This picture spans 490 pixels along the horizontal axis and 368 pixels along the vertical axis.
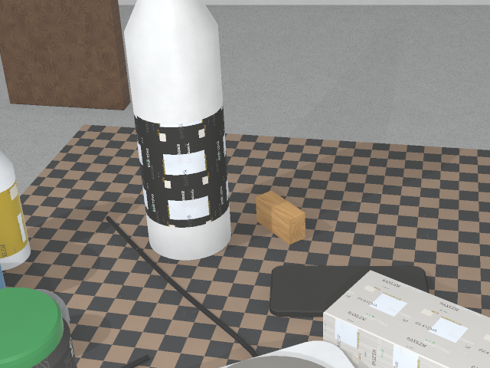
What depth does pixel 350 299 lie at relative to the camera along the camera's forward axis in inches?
25.88

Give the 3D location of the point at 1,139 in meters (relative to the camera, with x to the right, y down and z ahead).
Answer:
(-0.866, -0.159, 2.937)

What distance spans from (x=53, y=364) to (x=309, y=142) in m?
0.58

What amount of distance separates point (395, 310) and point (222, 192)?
0.26 meters

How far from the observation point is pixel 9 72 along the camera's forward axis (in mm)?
3129

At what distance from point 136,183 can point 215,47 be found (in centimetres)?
28.0

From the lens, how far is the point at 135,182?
99.8cm

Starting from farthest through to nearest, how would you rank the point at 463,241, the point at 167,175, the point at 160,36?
1. the point at 463,241
2. the point at 167,175
3. the point at 160,36

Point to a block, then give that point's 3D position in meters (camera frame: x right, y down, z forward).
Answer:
(280,217), at (0.037, 0.035, 0.863)

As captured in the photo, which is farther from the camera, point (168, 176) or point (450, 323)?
point (168, 176)

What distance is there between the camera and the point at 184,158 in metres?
0.79

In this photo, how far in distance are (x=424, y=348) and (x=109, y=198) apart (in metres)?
0.48

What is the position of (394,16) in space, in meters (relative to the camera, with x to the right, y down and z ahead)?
(0.704, -0.787, 3.888)

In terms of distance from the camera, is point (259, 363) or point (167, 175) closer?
point (259, 363)

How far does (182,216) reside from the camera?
825 millimetres

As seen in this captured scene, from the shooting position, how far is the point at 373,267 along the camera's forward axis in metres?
0.81

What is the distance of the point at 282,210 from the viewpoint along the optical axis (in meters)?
0.87

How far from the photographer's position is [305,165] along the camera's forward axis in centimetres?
101.5
